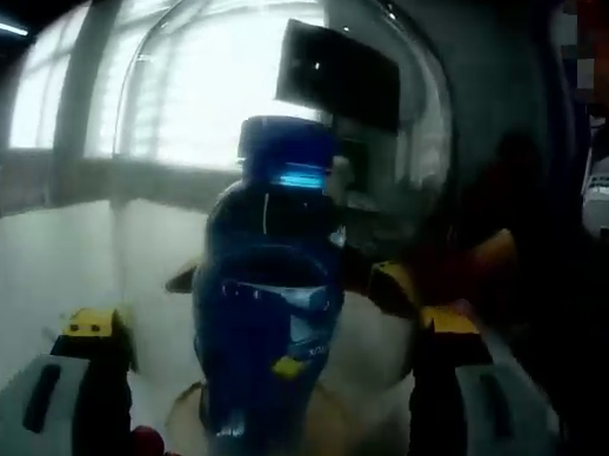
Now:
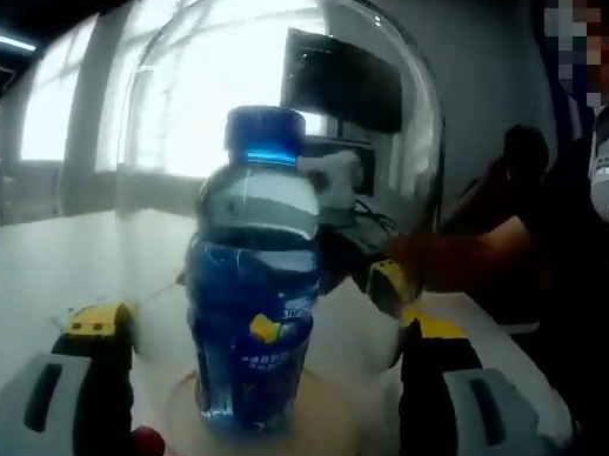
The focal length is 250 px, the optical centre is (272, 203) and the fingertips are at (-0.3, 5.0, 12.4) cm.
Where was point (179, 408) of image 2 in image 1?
[180, 424]
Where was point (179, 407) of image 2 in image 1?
[180, 424]
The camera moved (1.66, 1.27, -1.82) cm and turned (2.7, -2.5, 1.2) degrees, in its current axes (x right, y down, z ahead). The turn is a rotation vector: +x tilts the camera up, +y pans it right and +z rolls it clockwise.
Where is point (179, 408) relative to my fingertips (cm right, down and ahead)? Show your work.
Same point in image 1: (180, 424)
Lens distortion: too large to triangulate
Estimated depth ≈ 14.2 cm
Right of the camera ≈ -7.7 cm
Down from the camera ≈ 16.9 cm
Offset = (right, down, depth) - fingertips = (-7.7, 16.9, 14.2) - (-0.3, 5.0, 12.4) = (-7.4, 11.9, 1.8) cm
Between the fingers? no
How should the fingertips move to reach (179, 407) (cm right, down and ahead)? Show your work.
Same point in image 1: (180, 424)
Lens distortion: too large to triangulate
Estimated depth ≈ 14.3 cm
Right of the camera ≈ -7.7 cm
Down from the camera ≈ 16.9 cm
Offset = (right, down, depth) - fingertips = (-7.7, 16.9, 14.3) - (-0.3, 5.0, 12.4) = (-7.4, 11.9, 1.9) cm
Between the fingers? no
